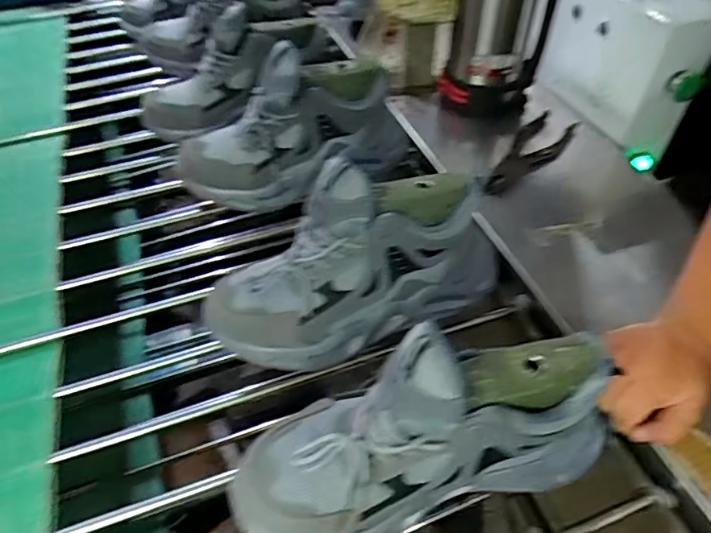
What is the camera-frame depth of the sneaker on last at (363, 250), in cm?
48.0
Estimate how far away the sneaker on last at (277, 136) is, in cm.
64.1
